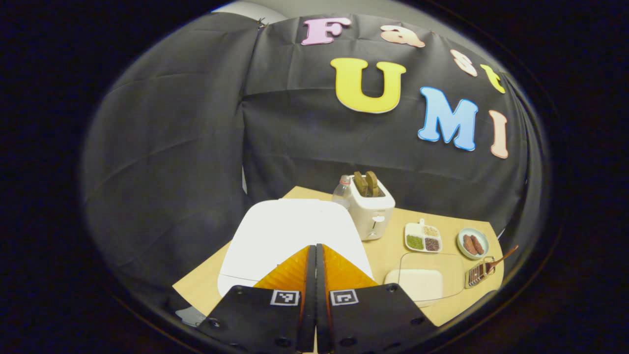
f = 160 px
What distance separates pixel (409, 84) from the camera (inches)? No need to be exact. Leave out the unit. 21
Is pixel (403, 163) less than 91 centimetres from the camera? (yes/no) yes
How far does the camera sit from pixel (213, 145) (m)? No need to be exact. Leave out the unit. 0.69
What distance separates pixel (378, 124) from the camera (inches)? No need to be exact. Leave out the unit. 26
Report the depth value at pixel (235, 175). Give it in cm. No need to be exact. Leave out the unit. 86
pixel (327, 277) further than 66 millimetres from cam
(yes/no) yes
